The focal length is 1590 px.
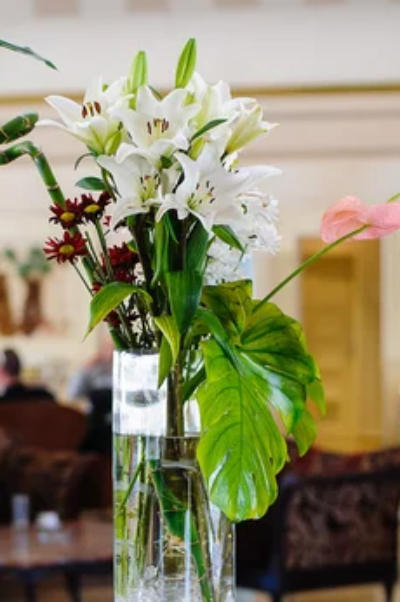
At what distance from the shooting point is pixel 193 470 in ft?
5.98

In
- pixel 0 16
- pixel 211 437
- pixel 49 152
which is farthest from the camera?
pixel 49 152

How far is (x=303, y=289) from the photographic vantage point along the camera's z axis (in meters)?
16.9

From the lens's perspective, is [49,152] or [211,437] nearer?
[211,437]

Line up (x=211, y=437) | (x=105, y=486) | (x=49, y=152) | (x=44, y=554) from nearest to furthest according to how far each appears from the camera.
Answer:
(x=211, y=437) → (x=44, y=554) → (x=105, y=486) → (x=49, y=152)

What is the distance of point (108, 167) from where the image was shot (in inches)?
70.6

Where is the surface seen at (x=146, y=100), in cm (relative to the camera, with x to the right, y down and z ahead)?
(-6, -23, 181)

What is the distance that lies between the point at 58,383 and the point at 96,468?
7.84 meters

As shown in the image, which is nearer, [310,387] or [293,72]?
[310,387]

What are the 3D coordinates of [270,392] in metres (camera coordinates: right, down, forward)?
(0.08, 0.10, 1.83)

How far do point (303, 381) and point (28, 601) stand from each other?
15.4 feet

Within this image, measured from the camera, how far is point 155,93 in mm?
1888

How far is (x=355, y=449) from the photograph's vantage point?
1605cm

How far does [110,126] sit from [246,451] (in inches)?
16.0

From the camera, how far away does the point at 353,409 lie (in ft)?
54.7

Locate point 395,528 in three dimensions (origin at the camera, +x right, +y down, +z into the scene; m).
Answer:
(0.91, 1.06, 7.41)

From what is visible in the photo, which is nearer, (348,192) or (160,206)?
(160,206)

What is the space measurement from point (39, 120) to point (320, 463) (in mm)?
5893

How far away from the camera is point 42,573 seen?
246 inches

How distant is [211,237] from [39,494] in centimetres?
617

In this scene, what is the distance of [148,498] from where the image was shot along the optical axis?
1.82 m

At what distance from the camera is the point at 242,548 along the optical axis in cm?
709

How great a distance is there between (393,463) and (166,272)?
5.77 metres
